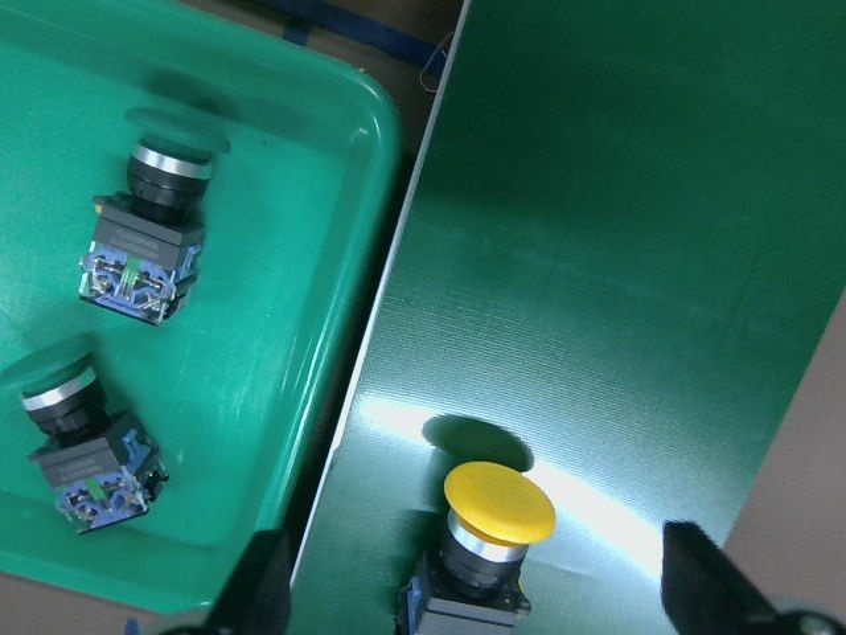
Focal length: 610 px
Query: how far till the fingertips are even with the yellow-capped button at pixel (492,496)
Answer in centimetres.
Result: about 4.6 centimeters
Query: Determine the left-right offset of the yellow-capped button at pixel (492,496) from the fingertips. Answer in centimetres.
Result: right 1.0 centimeters
